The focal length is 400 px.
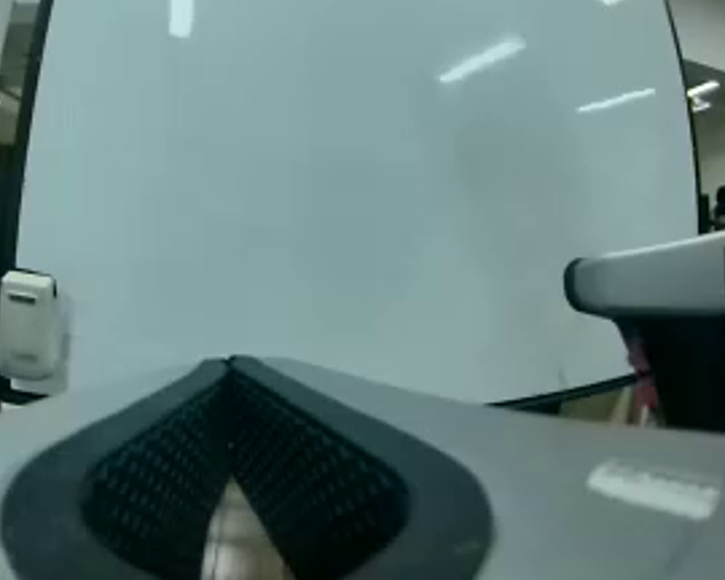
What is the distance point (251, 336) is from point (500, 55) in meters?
0.529

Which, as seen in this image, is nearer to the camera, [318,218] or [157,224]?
[157,224]

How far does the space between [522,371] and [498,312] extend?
0.104 meters

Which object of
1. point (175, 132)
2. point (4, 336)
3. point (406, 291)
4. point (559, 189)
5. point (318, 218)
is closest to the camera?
point (4, 336)

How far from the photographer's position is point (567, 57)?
608 mm

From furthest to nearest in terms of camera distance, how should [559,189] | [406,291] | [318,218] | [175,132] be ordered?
[559,189], [406,291], [318,218], [175,132]

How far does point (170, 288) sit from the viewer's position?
436mm

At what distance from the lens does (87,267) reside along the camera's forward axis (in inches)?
15.56

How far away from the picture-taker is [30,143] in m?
0.342

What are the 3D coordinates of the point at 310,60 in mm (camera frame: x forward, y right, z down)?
(453, -51, -282)

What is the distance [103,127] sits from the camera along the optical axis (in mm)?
373

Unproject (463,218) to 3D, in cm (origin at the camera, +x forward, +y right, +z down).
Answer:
(56.1, 13.6, -9.0)

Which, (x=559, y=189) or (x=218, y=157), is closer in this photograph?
(x=218, y=157)

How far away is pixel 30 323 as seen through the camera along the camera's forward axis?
0.330 m

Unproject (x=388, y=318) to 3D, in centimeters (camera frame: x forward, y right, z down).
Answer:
(54.0, 3.2, 3.5)

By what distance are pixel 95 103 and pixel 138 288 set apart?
233 millimetres

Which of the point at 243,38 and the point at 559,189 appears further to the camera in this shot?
the point at 559,189

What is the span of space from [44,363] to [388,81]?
538mm

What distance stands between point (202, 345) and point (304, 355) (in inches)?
4.83

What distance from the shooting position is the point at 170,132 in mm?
404

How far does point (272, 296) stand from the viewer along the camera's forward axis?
481 millimetres

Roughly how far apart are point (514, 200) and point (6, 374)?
0.669 m

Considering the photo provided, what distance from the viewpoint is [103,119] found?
371 mm
